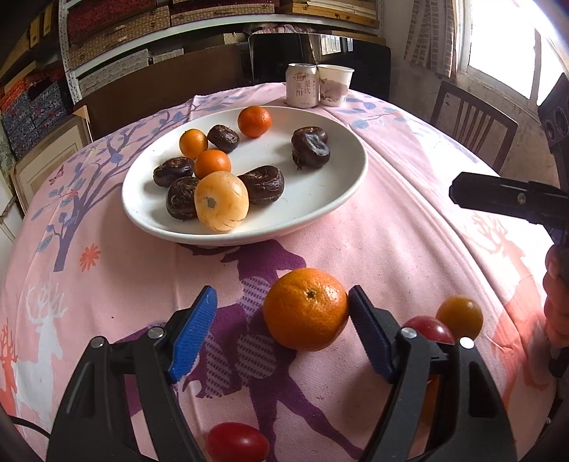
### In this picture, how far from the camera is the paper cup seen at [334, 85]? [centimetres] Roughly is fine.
34

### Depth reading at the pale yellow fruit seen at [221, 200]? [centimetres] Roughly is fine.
14

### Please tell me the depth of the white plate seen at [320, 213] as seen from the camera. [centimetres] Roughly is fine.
14

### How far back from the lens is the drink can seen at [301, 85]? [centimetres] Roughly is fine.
34

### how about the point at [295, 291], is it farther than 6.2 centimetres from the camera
yes

